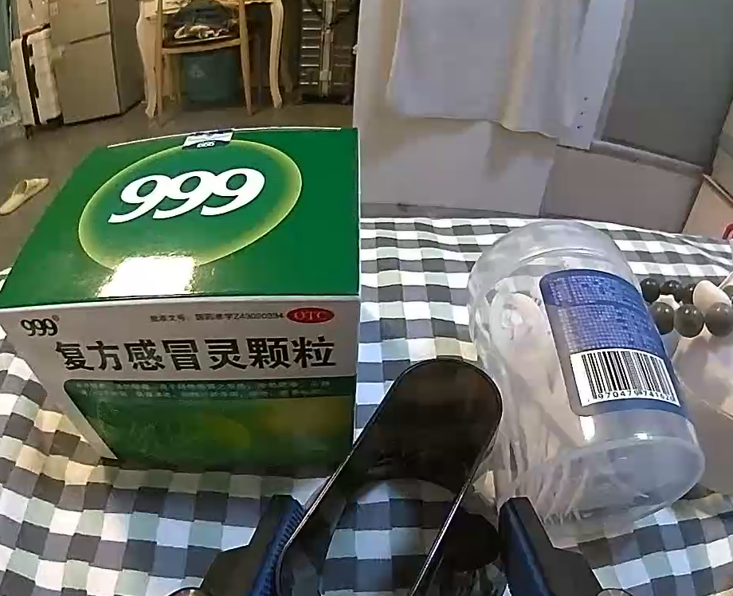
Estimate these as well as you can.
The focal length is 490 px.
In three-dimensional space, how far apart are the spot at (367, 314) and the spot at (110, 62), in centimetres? I'd say 280.9 centimetres.
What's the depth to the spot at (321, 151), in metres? Looks like 0.132 metres.
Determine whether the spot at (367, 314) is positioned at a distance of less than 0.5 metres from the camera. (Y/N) Y.
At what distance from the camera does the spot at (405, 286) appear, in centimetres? 21.0 centimetres from the camera.
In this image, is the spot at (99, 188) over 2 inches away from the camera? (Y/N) Y.
